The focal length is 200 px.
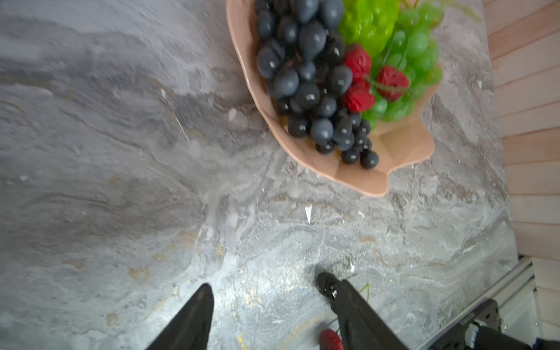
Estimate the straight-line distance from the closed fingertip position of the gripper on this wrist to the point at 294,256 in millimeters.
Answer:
130

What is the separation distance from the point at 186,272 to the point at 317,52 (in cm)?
19.8

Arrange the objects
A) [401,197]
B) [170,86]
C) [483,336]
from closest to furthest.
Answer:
[170,86], [401,197], [483,336]

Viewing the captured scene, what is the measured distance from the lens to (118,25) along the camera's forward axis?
0.17 metres

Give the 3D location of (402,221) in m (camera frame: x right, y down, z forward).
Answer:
(0.193, 0.058, 0.296)

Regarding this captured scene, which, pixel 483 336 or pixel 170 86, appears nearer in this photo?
pixel 170 86

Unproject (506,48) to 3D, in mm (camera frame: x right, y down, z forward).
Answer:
(561, -298, 477)

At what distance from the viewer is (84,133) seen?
0.15 meters

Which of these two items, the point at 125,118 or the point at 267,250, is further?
the point at 267,250

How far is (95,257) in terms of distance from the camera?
0.15 metres

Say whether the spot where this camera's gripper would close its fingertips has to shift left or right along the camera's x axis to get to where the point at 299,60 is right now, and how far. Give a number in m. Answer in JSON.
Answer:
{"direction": "right", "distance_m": 0.019}

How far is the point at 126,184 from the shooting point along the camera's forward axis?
0.529 feet

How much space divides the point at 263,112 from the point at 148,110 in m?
0.10

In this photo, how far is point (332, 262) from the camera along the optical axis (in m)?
0.24

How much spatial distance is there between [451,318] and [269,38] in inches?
18.79

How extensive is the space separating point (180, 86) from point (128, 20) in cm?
6.2

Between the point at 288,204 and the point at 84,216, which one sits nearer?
the point at 84,216

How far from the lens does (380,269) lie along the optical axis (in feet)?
0.89

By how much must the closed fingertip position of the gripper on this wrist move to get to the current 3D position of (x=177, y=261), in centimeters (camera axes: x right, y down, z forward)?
(-8.5, 1.5, 7.9)

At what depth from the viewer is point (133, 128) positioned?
0.17 m

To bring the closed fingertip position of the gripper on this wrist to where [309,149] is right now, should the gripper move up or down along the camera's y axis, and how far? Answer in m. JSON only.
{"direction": "up", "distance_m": 0.077}

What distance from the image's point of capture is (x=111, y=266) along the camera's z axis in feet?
0.51

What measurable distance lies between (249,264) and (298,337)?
0.10 m

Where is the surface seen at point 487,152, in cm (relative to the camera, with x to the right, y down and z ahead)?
(45.3, -5.6, 41.8)

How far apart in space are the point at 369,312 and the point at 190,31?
0.792 feet

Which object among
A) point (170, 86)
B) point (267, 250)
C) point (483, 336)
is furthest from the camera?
point (483, 336)

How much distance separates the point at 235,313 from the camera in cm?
19.0
